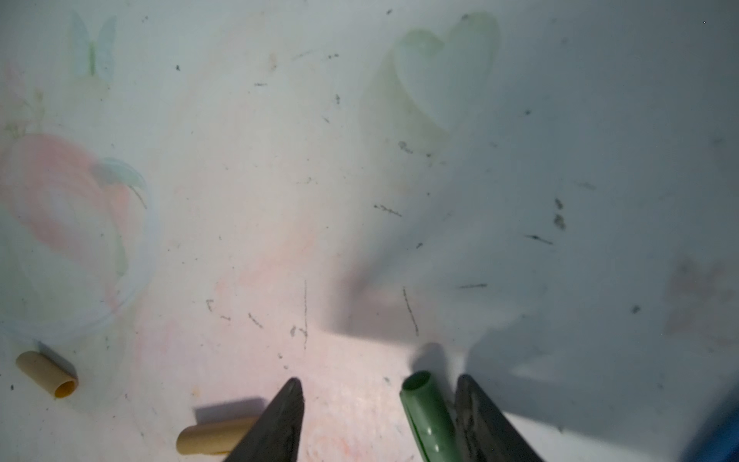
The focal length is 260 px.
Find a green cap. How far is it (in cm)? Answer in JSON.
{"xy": [426, 415], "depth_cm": 9.6}
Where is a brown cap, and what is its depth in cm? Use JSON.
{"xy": [215, 440], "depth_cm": 13.4}
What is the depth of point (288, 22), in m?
0.104
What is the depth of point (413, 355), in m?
0.103
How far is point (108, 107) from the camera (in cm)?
14.6
